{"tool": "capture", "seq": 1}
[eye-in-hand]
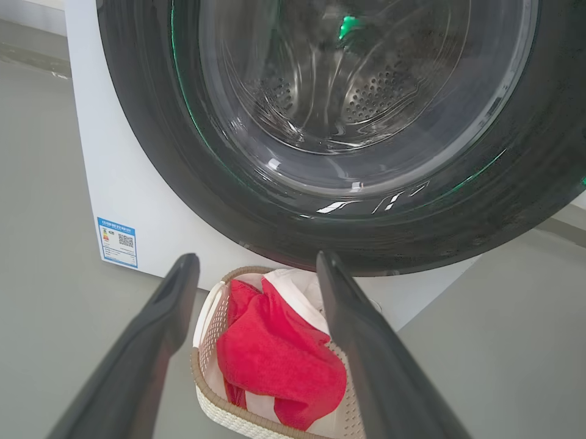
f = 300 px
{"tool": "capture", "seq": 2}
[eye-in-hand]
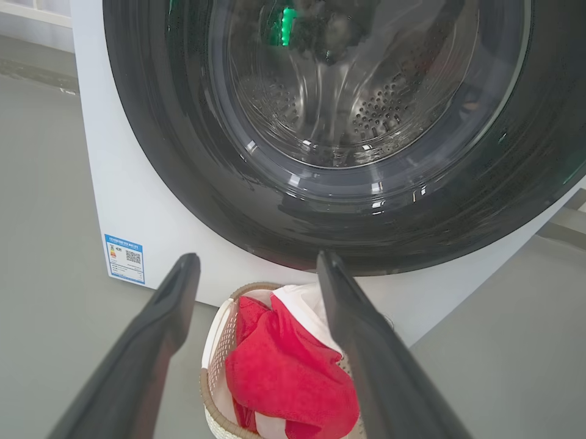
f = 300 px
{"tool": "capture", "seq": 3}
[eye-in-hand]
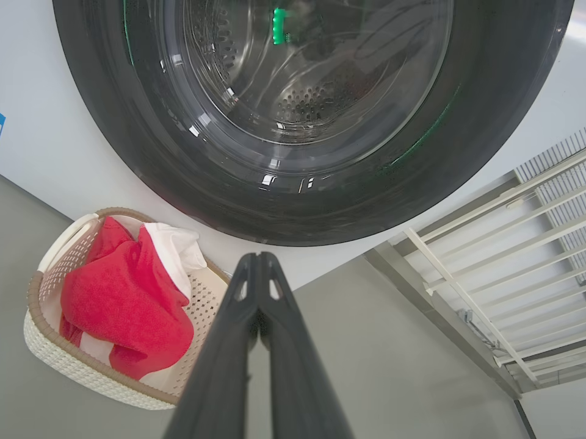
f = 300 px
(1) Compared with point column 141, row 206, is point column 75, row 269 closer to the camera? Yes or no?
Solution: Yes
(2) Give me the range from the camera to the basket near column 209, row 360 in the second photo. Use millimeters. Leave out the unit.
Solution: 383
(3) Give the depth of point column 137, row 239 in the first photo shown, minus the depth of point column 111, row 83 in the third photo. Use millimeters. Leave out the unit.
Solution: 202
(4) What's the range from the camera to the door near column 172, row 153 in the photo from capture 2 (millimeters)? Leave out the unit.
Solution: 345
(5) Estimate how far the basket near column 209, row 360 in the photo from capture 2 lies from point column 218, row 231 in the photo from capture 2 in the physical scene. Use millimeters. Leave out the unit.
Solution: 171
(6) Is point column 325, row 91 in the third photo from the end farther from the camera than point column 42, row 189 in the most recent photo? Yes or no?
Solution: No
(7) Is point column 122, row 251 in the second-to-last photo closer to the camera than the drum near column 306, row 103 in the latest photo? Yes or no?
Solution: No
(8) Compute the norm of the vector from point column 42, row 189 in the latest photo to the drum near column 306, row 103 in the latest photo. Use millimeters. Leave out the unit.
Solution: 448
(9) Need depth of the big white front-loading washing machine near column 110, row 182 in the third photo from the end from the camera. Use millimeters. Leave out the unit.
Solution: 435
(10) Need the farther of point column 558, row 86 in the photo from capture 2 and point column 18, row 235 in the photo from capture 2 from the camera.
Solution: point column 18, row 235 in the photo from capture 2
